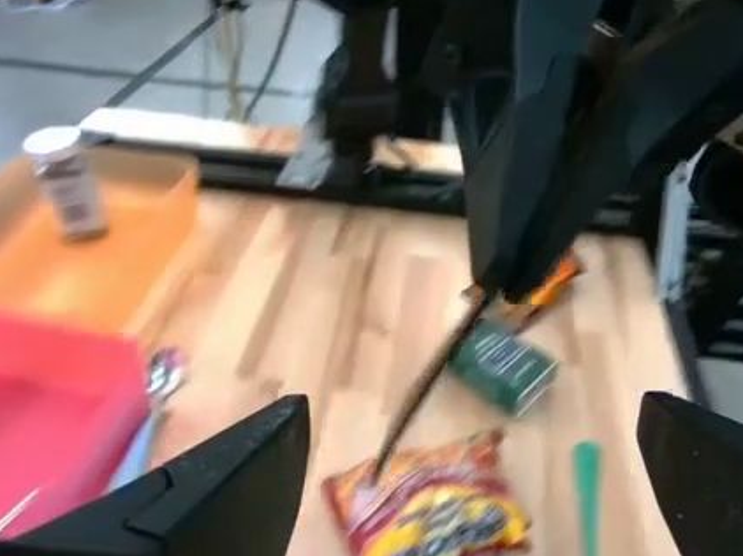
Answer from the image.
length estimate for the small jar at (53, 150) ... 112 mm
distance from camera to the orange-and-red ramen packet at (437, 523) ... 367 mm
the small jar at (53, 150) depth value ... 547 mm
